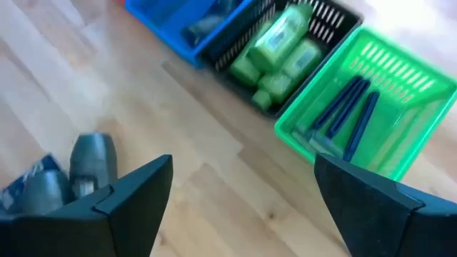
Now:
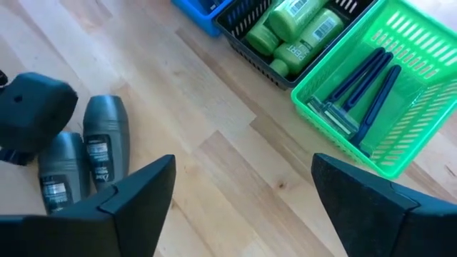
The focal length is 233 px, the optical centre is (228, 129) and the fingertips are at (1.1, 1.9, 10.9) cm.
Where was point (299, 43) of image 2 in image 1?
[281, 73]
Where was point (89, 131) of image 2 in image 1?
[76, 171]
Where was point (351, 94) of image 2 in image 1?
[334, 121]
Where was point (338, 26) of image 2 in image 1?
[317, 55]
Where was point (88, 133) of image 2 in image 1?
[75, 172]
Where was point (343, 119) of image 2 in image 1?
[327, 147]
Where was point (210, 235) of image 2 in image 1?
out of view
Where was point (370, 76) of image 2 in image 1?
[351, 102]
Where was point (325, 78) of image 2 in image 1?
[309, 105]
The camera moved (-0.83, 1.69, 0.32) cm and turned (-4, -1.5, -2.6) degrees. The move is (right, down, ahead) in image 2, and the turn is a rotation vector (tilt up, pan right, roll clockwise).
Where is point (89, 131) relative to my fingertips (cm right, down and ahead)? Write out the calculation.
In image 1: (76, 171)
Lens distortion: small
Without the rotation = (76, 171) rotated by (4, 1.5, 2.6) degrees = (85, 147)
Disparity in y = 147 − 131 = 16 px
Pixels from centre = 147 − 129 = 18 px
Depth = (focal length × move down − pixels from centre × move ahead) ÷ disparity = (233 × 1.69 − 18 × 0.32) ÷ 16 = (393.77 − 5.76) ÷ 16 = 388.01 ÷ 16 = 24.3 cm
Right of the camera = (x − centre x) × depth ÷ focal length = (89 − 228) × 24.3 ÷ 233 = -14.5 cm
Down from the camera = (y − centre y) × depth ÷ focal length = (131 − 129) × 24.3 ÷ 233 = 0.2 cm
Offset = (right, down, depth) − fingertips = (-14.5, 0.2, 24.3) − (1.1, 1.9, 10.9) = (-15.6, -1.7, 13.4) cm
Between the fingers? no
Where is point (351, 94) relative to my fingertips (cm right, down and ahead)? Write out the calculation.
In image 1: (334, 121)
Lens distortion: small
Without the rotation = (334, 121) rotated by (4, 1.5, 2.6) degrees = (343, 110)
Disparity in y = 110 − 94 = 16 px
Pixels from centre = 110 − 129 = -19 px
Depth = (focal length × move down − pixels from centre × move ahead) ÷ disparity = (233 × 1.69 − (-19) × 0.32) ÷ 16 = (393.77 − (-6.08)) ÷ 16 = 399.85 ÷ 16 = 25.0 cm
Right of the camera ≈ 13.4 cm
Down from the camera ≈ -3.7 cm
Offset = (right, down, depth) − fingertips = (13.4, -3.7, 25.0) − (1.1, 1.9, 10.9) = (12.3, -5.6, 14.1) cm
Between the fingers? no
